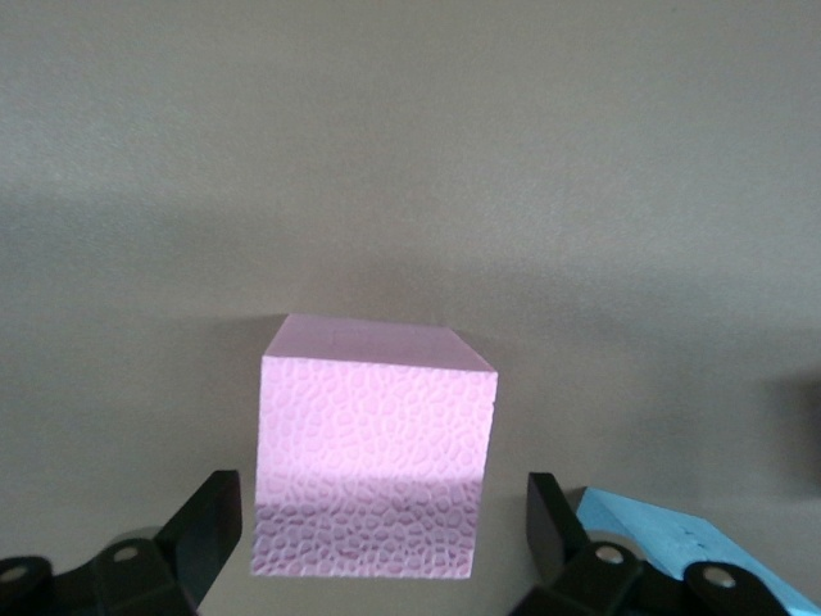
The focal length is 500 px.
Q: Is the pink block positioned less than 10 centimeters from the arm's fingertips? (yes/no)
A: Yes.
